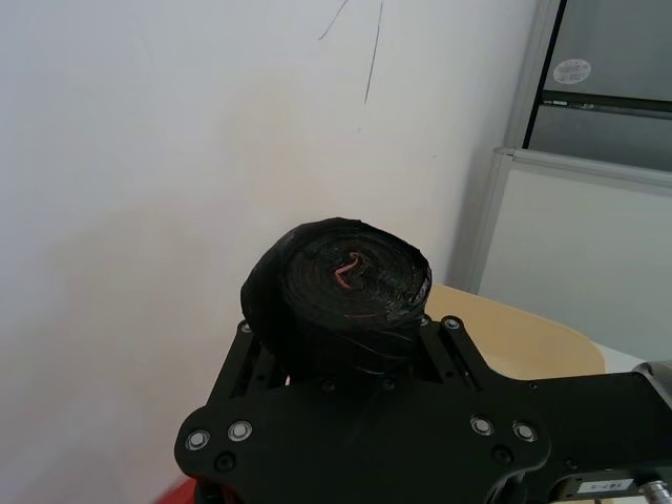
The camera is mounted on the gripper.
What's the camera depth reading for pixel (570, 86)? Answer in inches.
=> About 39.5 in.
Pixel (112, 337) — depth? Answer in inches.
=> About 9.7 in.
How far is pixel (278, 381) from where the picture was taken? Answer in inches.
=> About 5.5 in.
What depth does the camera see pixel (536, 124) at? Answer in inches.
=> About 41.6 in.
